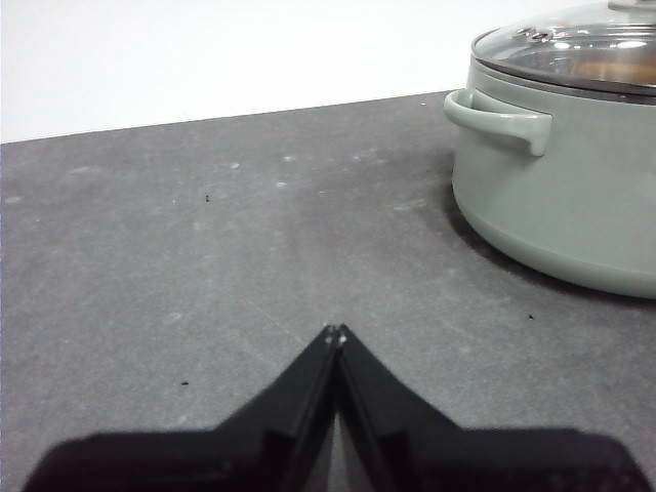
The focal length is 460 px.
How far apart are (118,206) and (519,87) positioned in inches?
15.25

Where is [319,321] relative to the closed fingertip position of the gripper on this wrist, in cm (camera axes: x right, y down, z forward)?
(-1.1, 2.3, 18.0)

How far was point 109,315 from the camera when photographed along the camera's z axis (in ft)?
1.085

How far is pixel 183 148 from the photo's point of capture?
60.8cm

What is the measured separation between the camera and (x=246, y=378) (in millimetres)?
275

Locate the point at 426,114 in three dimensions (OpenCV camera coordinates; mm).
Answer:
(129, -187, 658)

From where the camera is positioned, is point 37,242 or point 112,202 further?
point 112,202

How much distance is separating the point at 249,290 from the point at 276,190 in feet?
0.550

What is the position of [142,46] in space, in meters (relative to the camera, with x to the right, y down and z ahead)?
(-0.266, -0.277, 0.647)

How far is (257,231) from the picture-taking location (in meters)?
0.418

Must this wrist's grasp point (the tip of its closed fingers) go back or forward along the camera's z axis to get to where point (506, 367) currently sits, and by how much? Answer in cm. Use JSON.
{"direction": "forward", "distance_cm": 13.7}

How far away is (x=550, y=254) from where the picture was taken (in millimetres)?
300

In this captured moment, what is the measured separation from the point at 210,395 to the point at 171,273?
135 mm

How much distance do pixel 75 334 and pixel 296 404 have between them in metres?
0.286

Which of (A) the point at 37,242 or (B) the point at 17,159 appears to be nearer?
(A) the point at 37,242

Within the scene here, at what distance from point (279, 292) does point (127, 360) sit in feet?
0.354

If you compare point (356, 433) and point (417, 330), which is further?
point (417, 330)

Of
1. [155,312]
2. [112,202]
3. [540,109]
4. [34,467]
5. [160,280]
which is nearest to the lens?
[34,467]

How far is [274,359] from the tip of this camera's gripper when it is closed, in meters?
0.164

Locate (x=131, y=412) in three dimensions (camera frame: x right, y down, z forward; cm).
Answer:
(-11.3, 9.2, 26.0)

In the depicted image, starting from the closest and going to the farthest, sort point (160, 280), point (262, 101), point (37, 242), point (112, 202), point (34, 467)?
point (34, 467)
point (160, 280)
point (37, 242)
point (112, 202)
point (262, 101)

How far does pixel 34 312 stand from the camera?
33.9cm

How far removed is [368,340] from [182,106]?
1.796 feet

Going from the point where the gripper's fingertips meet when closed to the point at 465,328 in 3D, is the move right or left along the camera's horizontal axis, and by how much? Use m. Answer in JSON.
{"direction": "right", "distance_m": 0.083}

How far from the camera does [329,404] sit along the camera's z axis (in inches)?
4.43

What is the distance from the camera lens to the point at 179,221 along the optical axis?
43.9 centimetres

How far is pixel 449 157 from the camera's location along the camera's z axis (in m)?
0.527
